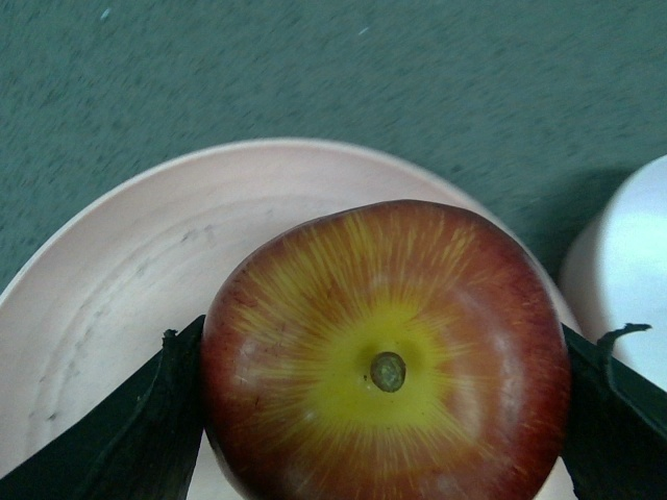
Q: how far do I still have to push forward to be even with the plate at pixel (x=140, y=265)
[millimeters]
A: Roughly 62 millimeters.
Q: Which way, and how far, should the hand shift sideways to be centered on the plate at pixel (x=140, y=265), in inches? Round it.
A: I'd say 3 inches to the left.
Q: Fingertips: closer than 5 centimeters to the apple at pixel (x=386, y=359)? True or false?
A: True.
